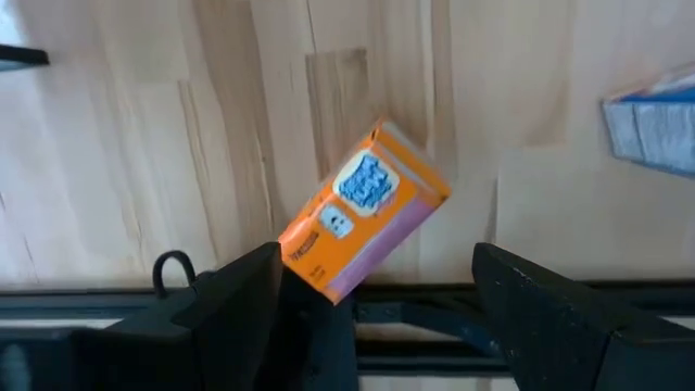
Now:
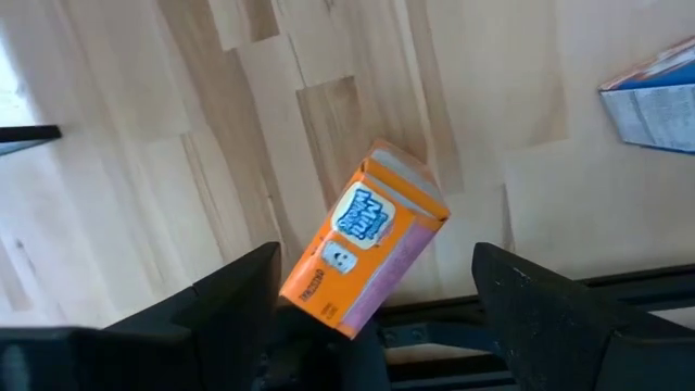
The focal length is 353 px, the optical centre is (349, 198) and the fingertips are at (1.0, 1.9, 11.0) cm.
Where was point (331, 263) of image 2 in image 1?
[327, 226]
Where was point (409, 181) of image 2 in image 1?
[417, 156]
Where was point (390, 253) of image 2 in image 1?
[387, 224]
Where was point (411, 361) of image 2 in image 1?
[378, 338]
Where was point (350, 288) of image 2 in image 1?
[342, 253]
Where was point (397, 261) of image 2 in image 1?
[392, 233]
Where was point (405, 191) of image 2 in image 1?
[412, 164]
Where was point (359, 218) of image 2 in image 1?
[362, 185]
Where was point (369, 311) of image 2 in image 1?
[356, 279]
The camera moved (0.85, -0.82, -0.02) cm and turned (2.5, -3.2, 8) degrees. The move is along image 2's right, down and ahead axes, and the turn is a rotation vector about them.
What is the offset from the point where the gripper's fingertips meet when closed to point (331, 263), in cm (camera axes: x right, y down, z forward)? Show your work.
Same point in image 1: (327, 226)
Lens distortion: small
Without the rotation = (327, 226) rotated by (-2.5, 3.2, -8) degrees = (352, 243)
Parallax in x = 352 − 331 = 21 px
Pixels from centre = 352 − 349 = 3 px
Depth = (focal length × move right − pixels from centre × move ahead) ÷ parallax = (353 × 0.85 − 3 × (-0.02)) ÷ 21 = (300.05 − (-0.06)) ÷ 21 = 300.11 ÷ 21 = 14.3 cm
Right of the camera = (x − centre x) × depth ÷ focal length = (331 − 349) × 14.3 ÷ 353 = -0.7 cm
Down from the camera = (y − centre y) × depth ÷ focal length = (263 − 198) × 14.3 ÷ 353 = 2.6 cm
Offset = (right, down, depth) − fingertips = (-0.7, 2.6, 14.3) − (1.0, 1.9, 11.0) = (-1.7, 0.7, 3.3) cm
Would closing now pinch that exact spot? no
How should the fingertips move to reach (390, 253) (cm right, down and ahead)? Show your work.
Same point in image 1: (387, 224)
Lens distortion: small
Without the rotation = (387, 224) rotated by (-2.5, 3.2, -8) degrees = (412, 233)
Parallax in x = 412 − 390 = 22 px
Pixels from centre = 412 − 349 = 63 px
Depth = (focal length × move right − pixels from centre × move ahead) ÷ parallax = (353 × 0.85 − 63 × (-0.02)) ÷ 22 = (300.05 − (-1.26)) ÷ 22 = 301.31 ÷ 22 = 13.7 cm
Right of the camera = (x − centre x) × depth ÷ focal length = (390 − 349) × 13.7 ÷ 353 = 1.6 cm
Down from the camera = (y − centre y) × depth ÷ focal length = (253 − 198) × 13.7 ÷ 353 = 2.1 cm
Offset = (right, down, depth) − fingertips = (1.6, 2.1, 13.7) − (1.0, 1.9, 11.0) = (0.6, 0.2, 2.7) cm
Would closing now pinch that exact spot? no
